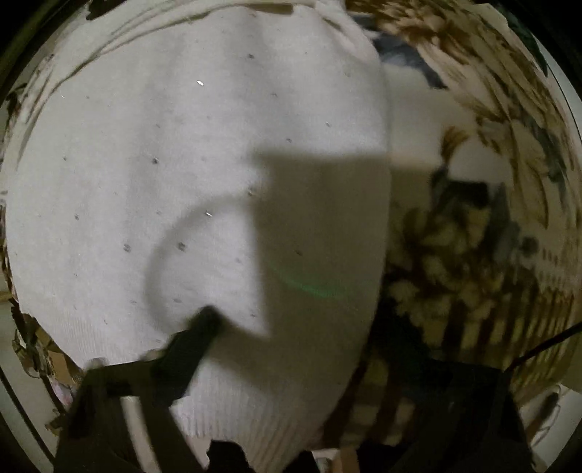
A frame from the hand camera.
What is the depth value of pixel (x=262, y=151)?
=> 8.6 cm
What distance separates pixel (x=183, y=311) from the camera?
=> 9.1 cm
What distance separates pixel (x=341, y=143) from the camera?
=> 8.4 cm
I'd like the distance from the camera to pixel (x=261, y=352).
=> 9.1 cm
